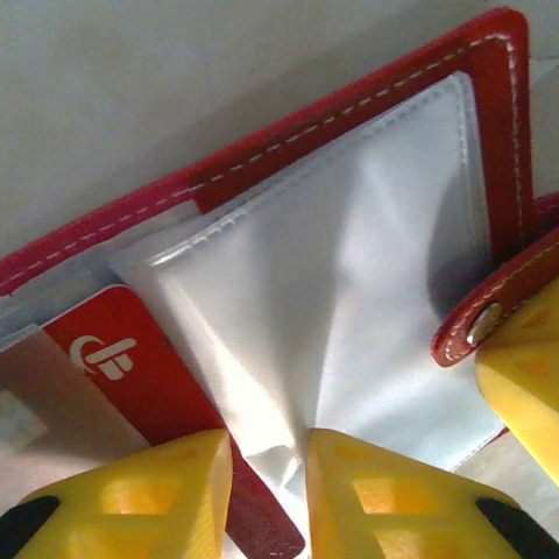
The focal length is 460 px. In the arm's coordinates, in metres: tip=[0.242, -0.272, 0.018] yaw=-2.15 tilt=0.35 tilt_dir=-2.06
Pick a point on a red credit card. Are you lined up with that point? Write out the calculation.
Red credit card: at (111, 337)
Where the gripper would land: (261, 440)
Gap right in the picture ≈ -0.027 m
Gap up in the picture ≈ 0.030 m
Picture right, in the arm's axes = (cos(yaw), sin(yaw)) = (cos(-2.15), sin(-2.15)) = (-0.547, -0.837)
Picture up, in the arm's axes = (-sin(yaw), cos(yaw)) = (0.837, -0.547)
Move = gap right × picture right + gap up × picture up = -0.027 × (-0.547, -0.837) + 0.030 × (0.837, -0.547) = (0.040, 0.006) m
Target = tip + move = (0.242, -0.272) + (0.040, 0.006) = (0.282, -0.266) m
Length of the move = √(0.040² + 0.006²) = 0.040 m
Lined up (within 0.02 m)? 0.040 ≥ 0.02, so no
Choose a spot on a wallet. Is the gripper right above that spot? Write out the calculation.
Wallet: at (331, 261)
Where the gripper would land: (261, 440)
Gap right in the picture ≈ 0.014 m
Gap up in the picture ≈ 0.038 m
Picture right, in the arm's axes = (cos(yaw), sin(yaw)) = (cos(-2.15), sin(-2.15)) = (-0.547, -0.837)
Picture up, in the arm's axes = (-sin(yaw), cos(yaw)) = (0.837, -0.547)
Move = gap right × picture right + gap up × picture up = 0.014 × (-0.547, -0.837) + 0.038 × (0.837, -0.547) = (0.024, -0.033) m
Target = tip + move = (0.242, -0.272) + (0.024, -0.033) = (0.266, -0.305) m
Length of the move = √(0.024² + (-0.033)²) = 0.041 m
Lined up (within 0.02 m)? 0.041 ≥ 0.02, so no
